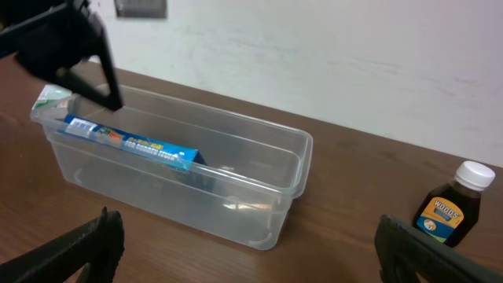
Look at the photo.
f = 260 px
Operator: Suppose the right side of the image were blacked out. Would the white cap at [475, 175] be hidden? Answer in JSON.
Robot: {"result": "yes"}
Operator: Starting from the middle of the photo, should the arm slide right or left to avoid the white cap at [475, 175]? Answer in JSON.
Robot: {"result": "left"}
